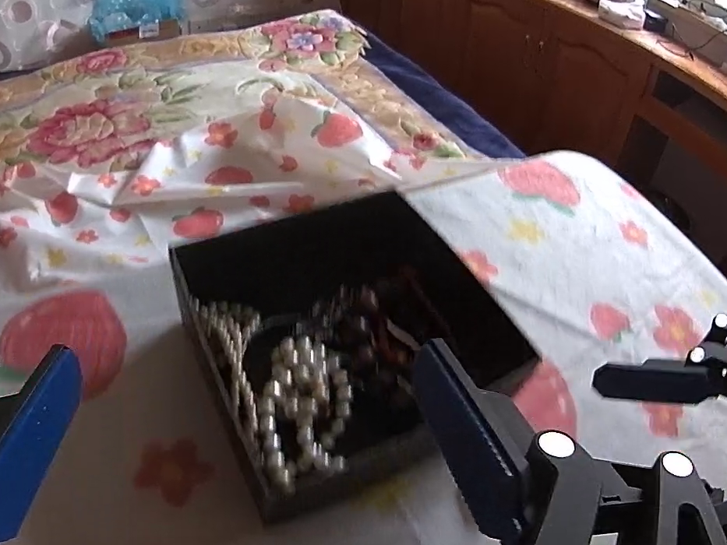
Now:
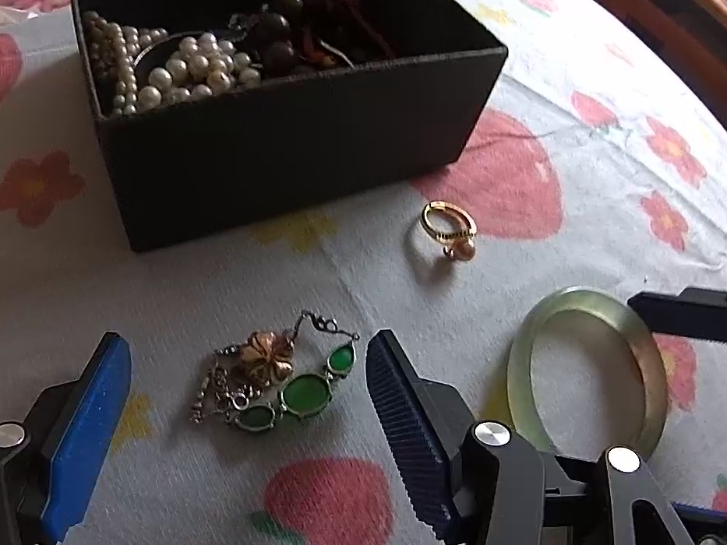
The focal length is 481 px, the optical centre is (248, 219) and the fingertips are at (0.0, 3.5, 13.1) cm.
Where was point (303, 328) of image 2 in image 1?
out of view
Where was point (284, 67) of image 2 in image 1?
[367, 371]
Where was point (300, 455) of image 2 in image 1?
out of view
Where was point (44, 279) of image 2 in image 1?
out of view
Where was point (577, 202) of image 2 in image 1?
[589, 425]
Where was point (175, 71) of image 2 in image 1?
[283, 382]
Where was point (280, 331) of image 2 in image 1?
out of view
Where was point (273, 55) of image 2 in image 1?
[359, 359]
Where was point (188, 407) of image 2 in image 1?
out of view
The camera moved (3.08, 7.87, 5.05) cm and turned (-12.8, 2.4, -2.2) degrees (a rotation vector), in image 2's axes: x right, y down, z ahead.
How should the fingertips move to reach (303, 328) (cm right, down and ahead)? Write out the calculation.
Same point in image 1: out of view, so can't triangulate
Depth by eye ≈ 13.5 cm
Right of the camera = (x - centre x) * depth / focal length = (303 - 248) * 13.5 / 481 = 1.5 cm
Down from the camera = (y - centre y) * depth / focal length = (328 - 219) * 13.5 / 481 = 3.1 cm
From the fingertips = (right, down, depth) - fingertips = (1.5, 3.1, 13.5) - (0.0, 3.5, 13.1) = (1.5, -0.4, 0.4) cm
Would closing now pinch that exact spot? maybe
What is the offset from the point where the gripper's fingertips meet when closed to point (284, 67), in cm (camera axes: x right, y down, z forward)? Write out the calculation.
Same point in image 1: (367, 371)
Lens distortion: too large to triangulate
Depth by eye ≈ 17.2 cm
Right of the camera ≈ 1.3 cm
Down from the camera ≈ -5.7 cm
From the fingertips = (right, down, depth) - fingertips = (1.3, -5.7, 17.2) - (0.0, 3.5, 13.1) = (1.3, -9.2, 4.1) cm
Would closing now pinch that exact spot? no
